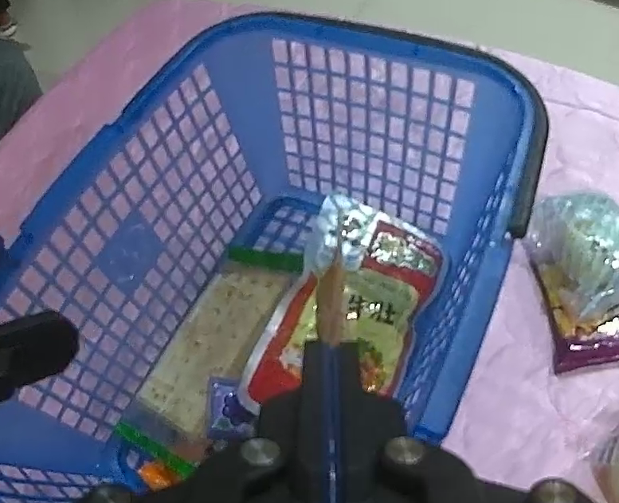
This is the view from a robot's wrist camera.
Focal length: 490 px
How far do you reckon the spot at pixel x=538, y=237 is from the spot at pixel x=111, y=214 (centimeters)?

23.7 cm or so.

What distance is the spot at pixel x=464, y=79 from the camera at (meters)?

Somewhere near 0.202 m.

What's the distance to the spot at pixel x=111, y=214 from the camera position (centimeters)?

I'd estimate 21.5 cm.

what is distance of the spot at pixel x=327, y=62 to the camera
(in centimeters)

Approximately 23.4 cm.

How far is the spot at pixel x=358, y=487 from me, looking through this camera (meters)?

Close to 0.072 m.

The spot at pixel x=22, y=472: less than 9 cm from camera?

No

